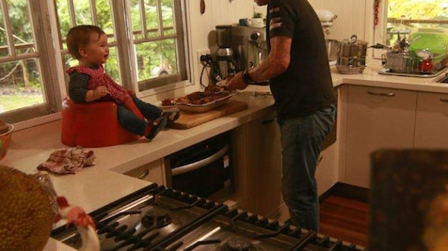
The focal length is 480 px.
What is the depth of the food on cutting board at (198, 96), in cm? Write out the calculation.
Opposite edges: (172, 104), (223, 87)
Physical size ≈ 26.9 cm
Size in pixels = √((223 − 172)² + (104 − 87)²) = 54 px
Distance = focal length × physical size / size in pixels = 480 × 26.9 / 54 = 239.1 cm
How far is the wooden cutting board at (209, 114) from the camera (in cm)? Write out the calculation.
Opposite edges: (171, 124), (247, 105)
Physical size ≈ 36.9 cm
Size in pixels = √((247 − 171)² + (124 − 105)²) = 78 px
Distance = focal length × physical size / size in pixels = 480 × 36.9 / 78 = 227.1 cm
